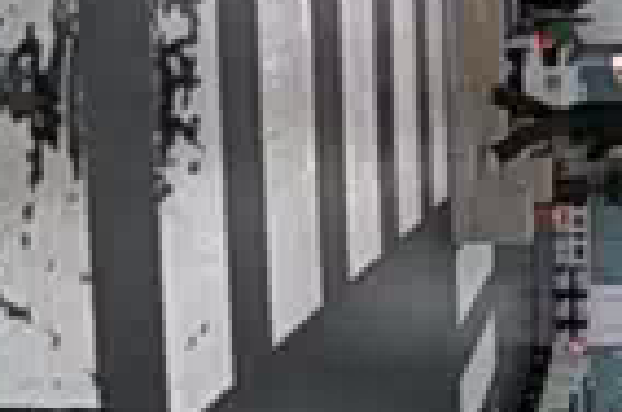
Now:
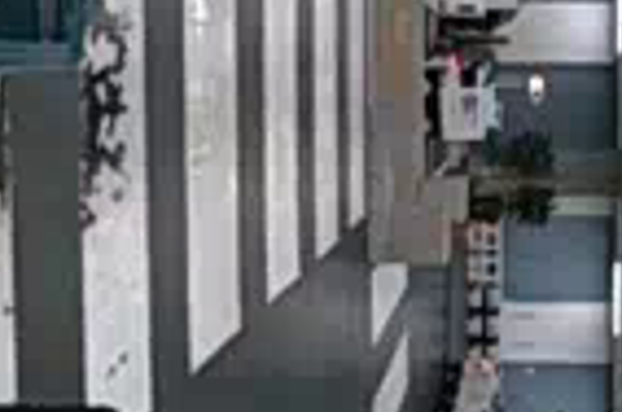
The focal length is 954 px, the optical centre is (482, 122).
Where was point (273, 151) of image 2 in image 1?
[352, 130]
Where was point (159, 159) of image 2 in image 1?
[236, 134]
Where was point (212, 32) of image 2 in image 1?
[286, 9]
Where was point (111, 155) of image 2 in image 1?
[186, 127]
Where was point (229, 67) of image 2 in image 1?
[305, 45]
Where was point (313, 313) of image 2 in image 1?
[396, 291]
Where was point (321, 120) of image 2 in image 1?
[401, 99]
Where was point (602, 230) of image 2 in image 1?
out of view
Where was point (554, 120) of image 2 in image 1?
out of view
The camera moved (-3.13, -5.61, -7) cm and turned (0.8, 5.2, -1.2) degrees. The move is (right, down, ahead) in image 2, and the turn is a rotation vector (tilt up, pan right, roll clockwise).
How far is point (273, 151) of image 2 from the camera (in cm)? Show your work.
In image 1: (352, 130)
Lens distortion: small
Without the rotation = (352, 130) rotated by (-0.8, -5.2, 1.2) degrees = (262, 140)
Disparity in x = 262 - 273 = -11 px
Pixels from centre = 262 - 482 = -220 px
Depth = (focal length · move right - pixels from centre · move ahead) / disparity = (954 · (-3.13) - (-220) · (-7)) / (-11) = (-2986.02 - 1540) / (-11) = -4526.02 / (-11) = 411.5 cm
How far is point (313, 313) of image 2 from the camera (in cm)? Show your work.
In image 1: (396, 291)
Lens distortion: small
Without the rotation = (396, 291) rotated by (-0.8, -5.2, 1.2) degrees = (304, 304)
Disparity in x = 304 - 313 = -9 px, too small to triangulate
Depth by eye ≈ 493.1 cm
